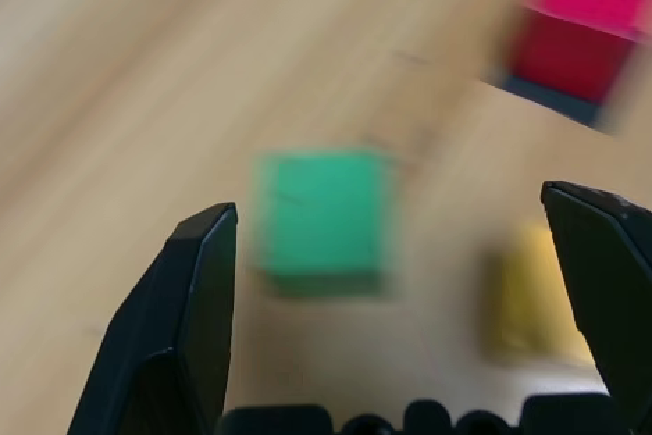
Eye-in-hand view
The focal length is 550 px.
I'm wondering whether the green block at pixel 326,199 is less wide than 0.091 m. yes
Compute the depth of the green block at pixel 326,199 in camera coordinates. 17.3 cm
